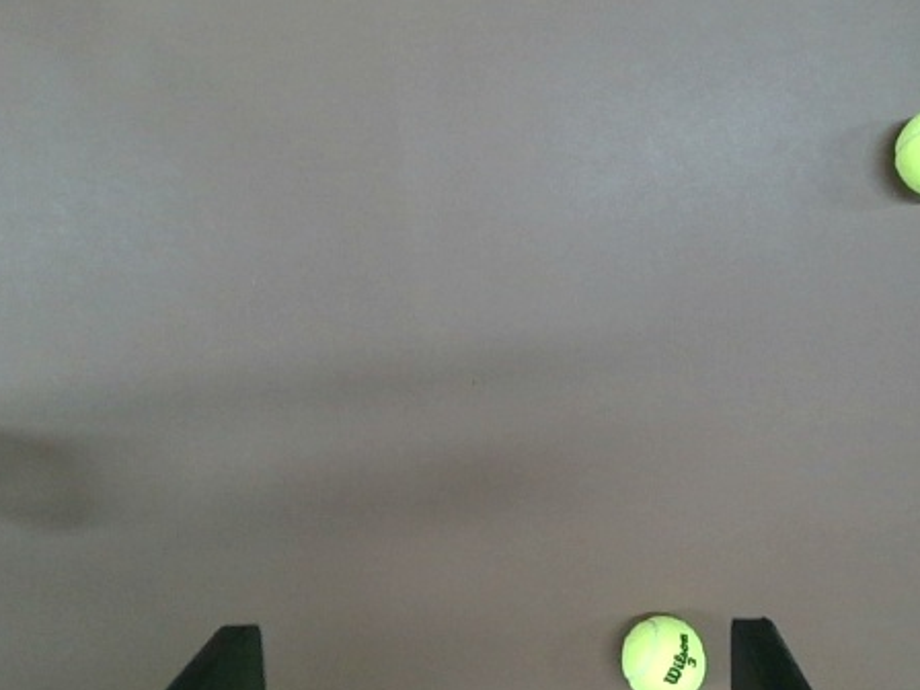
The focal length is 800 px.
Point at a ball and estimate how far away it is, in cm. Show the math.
Position in the image: (662, 660)
Opposite edges: (628, 683), (698, 637)
Apparent span = √((698 - 628)² + (683 - 637)²) = 84 px
True span ≈ 6.8 cm
Depth = focal length × true span / apparent span = 800 × 6.8 / 84 = 64.8 cm
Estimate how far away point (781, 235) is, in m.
0.632
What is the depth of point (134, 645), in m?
0.705
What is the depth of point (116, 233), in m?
0.655
